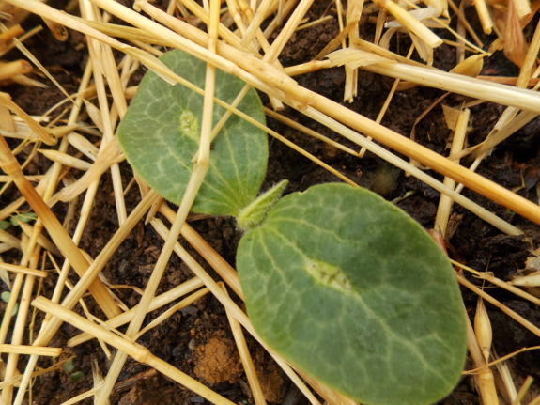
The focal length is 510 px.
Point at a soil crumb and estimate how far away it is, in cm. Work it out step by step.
Location: (218, 362)
Opposite edges: (197, 348), (239, 376)
Apparent size = √((239 − 197)² + (376 − 348)²) = 50 px
Actual size ≈ 1.2 cm
Depth = focal length × actual size / apparent size = 510 × 1.2 / 50 = 12.2 cm
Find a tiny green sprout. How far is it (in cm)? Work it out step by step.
Location: (260, 207)
Opposite edges: (240, 227), (286, 180)
Apparent size = √((286 − 240)² + (227 − 180)²) = 66 px
Actual size ≈ 1.5 cm
Depth = focal length × actual size / apparent size = 510 × 1.5 / 66 = 11.6 cm
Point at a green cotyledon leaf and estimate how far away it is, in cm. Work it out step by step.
Location: (177, 138)
Opposite edges: (142, 82), (253, 198)
Apparent size = √((253 − 142)² + (198 − 82)²) = 161 px
Actual size ≈ 3.8 cm
Depth = focal length × actual size / apparent size = 510 × 3.8 / 161 = 12.0 cm
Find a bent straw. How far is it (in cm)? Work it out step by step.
Location: (152, 307)
Opposite edges: (68, 345), (201, 281)
Apparent size = √((201 − 68)² + (345 − 281)²) = 148 px
Actual size ≈ 3.7 cm
Depth = focal length × actual size / apparent size = 510 × 3.7 / 148 = 12.8 cm
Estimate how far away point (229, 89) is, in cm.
12.0
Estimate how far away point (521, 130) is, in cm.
12.0
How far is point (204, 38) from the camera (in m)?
0.115
